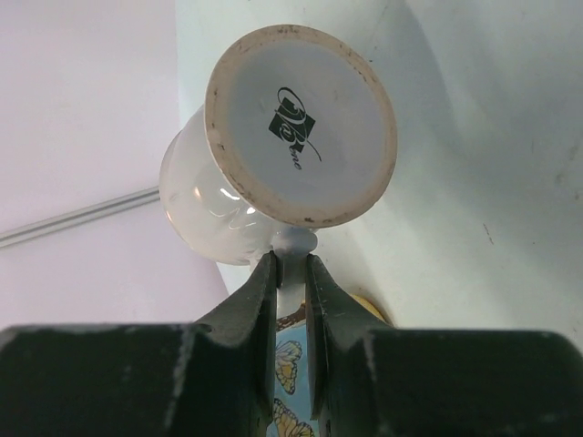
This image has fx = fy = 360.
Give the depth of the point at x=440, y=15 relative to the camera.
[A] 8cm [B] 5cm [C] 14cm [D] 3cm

C

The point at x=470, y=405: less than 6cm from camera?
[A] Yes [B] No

A

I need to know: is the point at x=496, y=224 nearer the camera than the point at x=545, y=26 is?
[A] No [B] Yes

A

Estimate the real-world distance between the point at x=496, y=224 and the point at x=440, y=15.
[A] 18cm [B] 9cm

B

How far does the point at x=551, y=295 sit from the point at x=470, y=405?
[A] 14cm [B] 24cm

A

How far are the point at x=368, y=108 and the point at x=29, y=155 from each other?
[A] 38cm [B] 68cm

B

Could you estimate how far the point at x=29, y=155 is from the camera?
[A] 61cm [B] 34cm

A

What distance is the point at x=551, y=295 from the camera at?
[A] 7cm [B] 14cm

B

